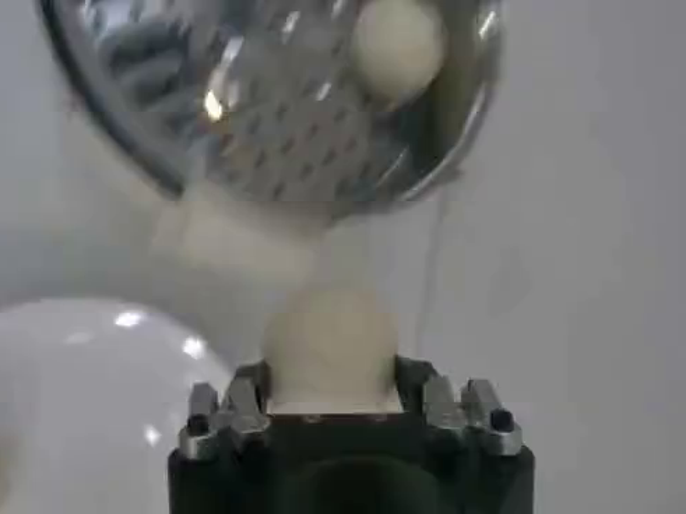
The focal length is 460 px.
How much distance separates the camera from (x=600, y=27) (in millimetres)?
543

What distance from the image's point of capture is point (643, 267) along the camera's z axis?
568mm

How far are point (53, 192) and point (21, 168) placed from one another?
0.029 metres

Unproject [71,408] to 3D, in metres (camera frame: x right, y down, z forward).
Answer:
(-0.220, 0.123, 0.351)

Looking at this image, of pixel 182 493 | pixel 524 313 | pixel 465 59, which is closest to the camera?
pixel 182 493

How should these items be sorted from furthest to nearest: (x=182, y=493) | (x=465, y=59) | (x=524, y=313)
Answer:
(x=524, y=313)
(x=465, y=59)
(x=182, y=493)

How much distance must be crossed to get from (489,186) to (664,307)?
269 millimetres

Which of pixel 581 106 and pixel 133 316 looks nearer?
pixel 133 316

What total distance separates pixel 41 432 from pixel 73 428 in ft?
0.075

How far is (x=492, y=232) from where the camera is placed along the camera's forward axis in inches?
21.42

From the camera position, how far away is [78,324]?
1.164ft

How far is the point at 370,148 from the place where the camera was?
1.152ft

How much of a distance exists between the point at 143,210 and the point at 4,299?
128mm

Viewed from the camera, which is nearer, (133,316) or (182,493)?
(182,493)

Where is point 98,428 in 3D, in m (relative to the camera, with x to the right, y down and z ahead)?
(-0.203, 0.142, 0.360)

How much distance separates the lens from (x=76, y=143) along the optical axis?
36.6 centimetres

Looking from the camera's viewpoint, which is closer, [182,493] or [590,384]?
[182,493]

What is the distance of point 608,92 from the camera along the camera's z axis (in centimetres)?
55.6

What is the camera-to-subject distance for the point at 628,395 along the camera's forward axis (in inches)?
21.17

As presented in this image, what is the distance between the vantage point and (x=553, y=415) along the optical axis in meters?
0.496

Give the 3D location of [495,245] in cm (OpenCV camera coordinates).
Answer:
(17.4, -1.4, 53.9)

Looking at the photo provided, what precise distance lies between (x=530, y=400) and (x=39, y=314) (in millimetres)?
475

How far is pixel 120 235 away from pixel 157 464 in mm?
202
